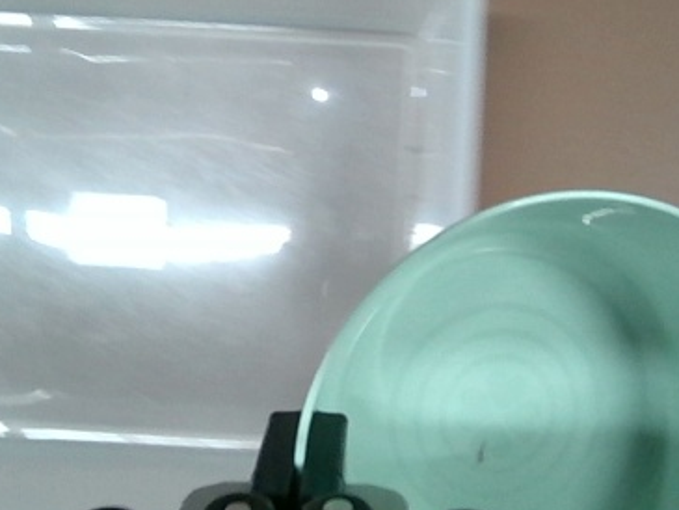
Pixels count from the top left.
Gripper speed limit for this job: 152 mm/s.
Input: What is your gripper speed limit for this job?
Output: 152 mm/s
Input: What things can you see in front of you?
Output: A round open container, a clear bin and gripper fingers
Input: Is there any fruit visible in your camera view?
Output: No, there is no fruit in view.
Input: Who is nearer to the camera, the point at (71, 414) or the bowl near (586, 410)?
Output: The bowl near (586, 410).
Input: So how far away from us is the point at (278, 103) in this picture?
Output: 0.371 metres.
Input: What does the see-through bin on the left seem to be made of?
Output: It seems to be made of clear plastic.
